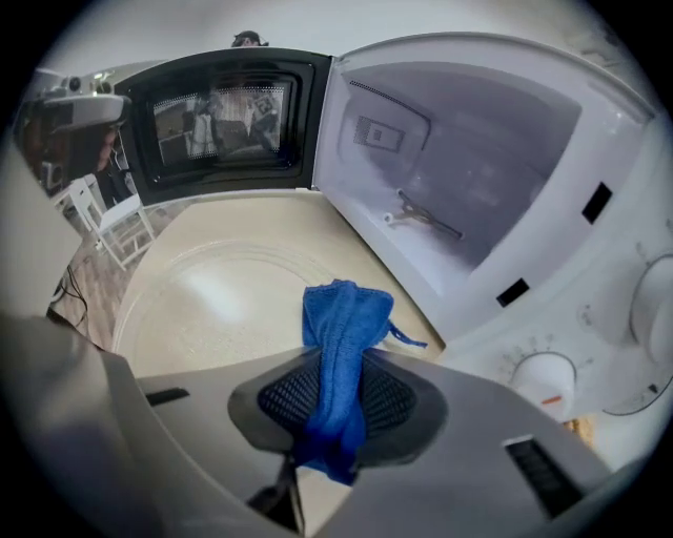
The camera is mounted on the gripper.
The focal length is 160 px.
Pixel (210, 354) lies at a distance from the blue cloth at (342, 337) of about eleven centimetres.
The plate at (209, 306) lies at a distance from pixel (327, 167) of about twenty-eight centimetres.
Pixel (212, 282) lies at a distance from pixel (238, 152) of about twenty-three centimetres.
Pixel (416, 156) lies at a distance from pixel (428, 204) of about fifteen centimetres.
